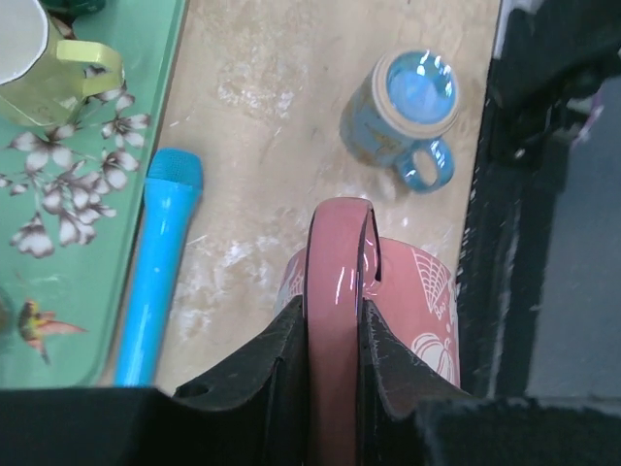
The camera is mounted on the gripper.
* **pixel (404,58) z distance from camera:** 0.340 metres
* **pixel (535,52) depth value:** 0.416 metres
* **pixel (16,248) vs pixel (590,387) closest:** pixel (16,248)
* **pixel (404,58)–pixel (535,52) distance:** 0.183 metres
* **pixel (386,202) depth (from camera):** 0.450 metres
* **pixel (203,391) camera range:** 0.071 metres
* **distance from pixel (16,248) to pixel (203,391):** 0.390 metres
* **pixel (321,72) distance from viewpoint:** 0.447 metres
